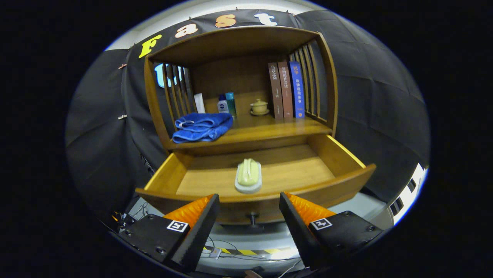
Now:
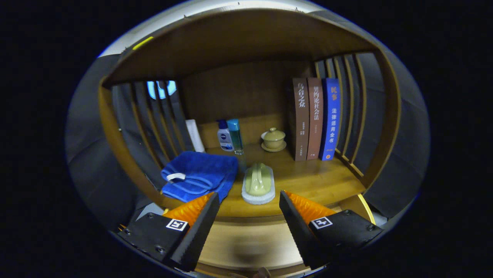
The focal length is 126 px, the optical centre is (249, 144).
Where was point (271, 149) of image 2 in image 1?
[258, 113]
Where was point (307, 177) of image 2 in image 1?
[282, 123]
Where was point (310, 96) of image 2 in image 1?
[280, 73]
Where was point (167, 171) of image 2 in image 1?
[180, 121]
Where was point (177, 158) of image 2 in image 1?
[187, 115]
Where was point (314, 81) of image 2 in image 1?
[282, 64]
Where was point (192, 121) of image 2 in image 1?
[200, 94]
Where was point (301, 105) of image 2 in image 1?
[274, 78]
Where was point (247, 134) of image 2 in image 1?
[240, 105]
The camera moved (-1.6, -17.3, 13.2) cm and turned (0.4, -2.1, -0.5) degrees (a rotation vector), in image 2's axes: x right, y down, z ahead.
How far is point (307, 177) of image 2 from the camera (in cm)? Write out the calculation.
Same point in image 1: (282, 123)
Lens distortion: too large to triangulate
Estimated depth: about 28.9 cm
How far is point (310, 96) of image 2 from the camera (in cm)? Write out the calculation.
Same point in image 1: (280, 73)
Lens distortion: too large to triangulate
Estimated depth: about 26.3 cm
